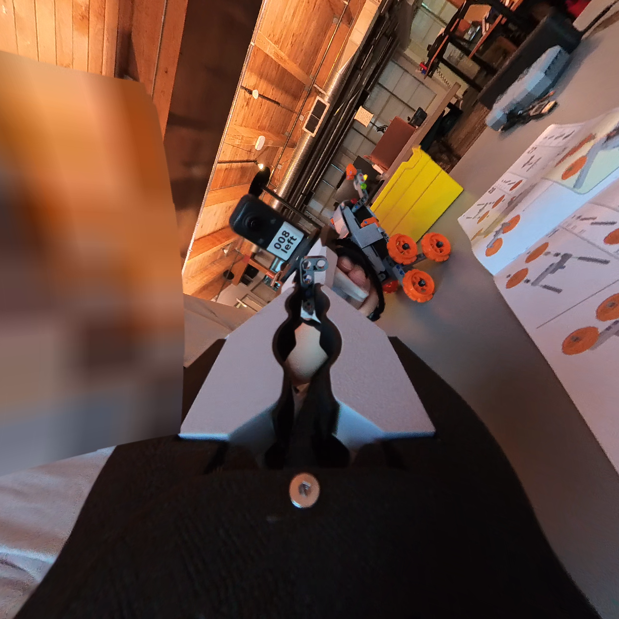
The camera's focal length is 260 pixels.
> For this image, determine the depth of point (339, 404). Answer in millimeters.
71 mm
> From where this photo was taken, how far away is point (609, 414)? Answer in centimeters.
10.2 cm
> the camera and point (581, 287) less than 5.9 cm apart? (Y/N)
N
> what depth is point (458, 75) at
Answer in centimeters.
491.8 cm
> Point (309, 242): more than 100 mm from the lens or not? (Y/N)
Y
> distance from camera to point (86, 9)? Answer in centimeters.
202.3 cm
